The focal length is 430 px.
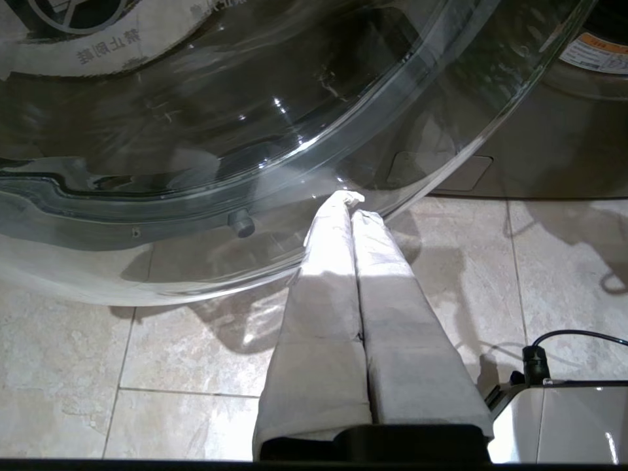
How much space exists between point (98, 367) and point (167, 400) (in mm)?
128

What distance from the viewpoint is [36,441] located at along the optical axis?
0.630 meters

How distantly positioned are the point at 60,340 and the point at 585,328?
88.9 cm

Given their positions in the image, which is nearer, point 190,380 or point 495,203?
point 190,380

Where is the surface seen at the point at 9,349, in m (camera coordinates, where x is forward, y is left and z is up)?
(0.683, 0.501, -0.188)

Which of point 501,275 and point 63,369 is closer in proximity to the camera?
point 63,369

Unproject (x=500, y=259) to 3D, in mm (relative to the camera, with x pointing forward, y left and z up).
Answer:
(778, -340, -44)

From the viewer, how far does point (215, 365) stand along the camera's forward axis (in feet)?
2.249

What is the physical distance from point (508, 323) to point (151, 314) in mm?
613

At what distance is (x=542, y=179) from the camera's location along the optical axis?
0.753m

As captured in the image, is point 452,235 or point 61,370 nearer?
point 61,370

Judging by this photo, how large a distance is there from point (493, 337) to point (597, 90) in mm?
404

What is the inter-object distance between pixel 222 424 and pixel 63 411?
25.0cm

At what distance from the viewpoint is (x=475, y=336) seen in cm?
71.8

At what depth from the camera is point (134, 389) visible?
66.6 cm

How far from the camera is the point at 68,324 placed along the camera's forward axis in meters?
0.703

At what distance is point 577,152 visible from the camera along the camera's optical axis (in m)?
0.683

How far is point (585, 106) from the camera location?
58.6cm

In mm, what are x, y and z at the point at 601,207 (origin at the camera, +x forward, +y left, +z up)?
(826, -559, 55)

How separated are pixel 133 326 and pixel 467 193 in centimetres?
64.3

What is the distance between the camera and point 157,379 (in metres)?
0.673
